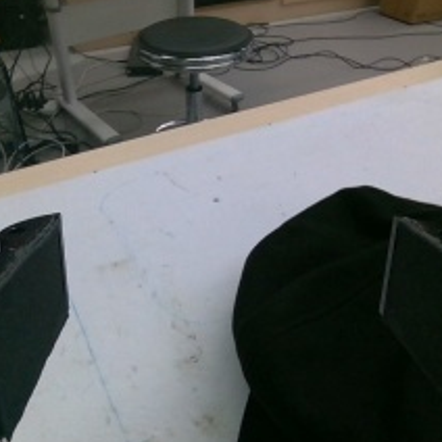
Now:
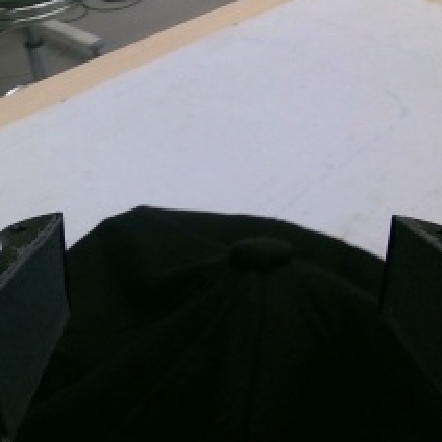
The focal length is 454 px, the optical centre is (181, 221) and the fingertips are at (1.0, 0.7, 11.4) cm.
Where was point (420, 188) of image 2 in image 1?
out of view
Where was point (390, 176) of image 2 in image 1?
out of view
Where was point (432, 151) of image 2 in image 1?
out of view
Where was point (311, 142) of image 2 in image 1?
out of view
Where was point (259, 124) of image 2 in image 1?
[429, 160]
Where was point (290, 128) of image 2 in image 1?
out of view
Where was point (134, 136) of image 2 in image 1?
[327, 156]
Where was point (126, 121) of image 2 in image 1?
[320, 146]
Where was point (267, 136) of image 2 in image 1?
[436, 170]
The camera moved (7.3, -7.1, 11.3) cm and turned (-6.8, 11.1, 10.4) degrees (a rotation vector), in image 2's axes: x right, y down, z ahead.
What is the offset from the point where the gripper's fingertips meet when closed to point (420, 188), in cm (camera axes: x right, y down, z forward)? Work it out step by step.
Same point in image 1: out of view, so can't triangulate
Estimated depth ≈ 29.0 cm
Right of the camera = (x - centre x) × depth / focal length = (420 - 181) × 29.0 / 454 = 15.3 cm
Down from the camera = (y - centre y) × depth / focal length = (188 - 221) × 29.0 / 454 = -2.1 cm
Offset = (right, down, depth) - fingertips = (15.3, -2.1, 29.0) - (1.0, 0.7, 11.4) = (14.3, -2.8, 17.6) cm
Is that point where the fingertips would close? no
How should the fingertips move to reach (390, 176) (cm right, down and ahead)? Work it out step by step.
Same point in image 1: out of view, so can't triangulate
Estimated depth ≈ 29.9 cm
Right of the camera = (x - centre x) × depth / focal length = (390 - 181) × 29.9 / 454 = 13.8 cm
Down from the camera = (y - centre y) × depth / focal length = (176 - 221) × 29.9 / 454 = -3.0 cm
Offset = (right, down, depth) - fingertips = (13.8, -3.0, 29.9) - (1.0, 0.7, 11.4) = (12.8, -3.7, 18.5) cm
Is that point where the fingertips would close? no
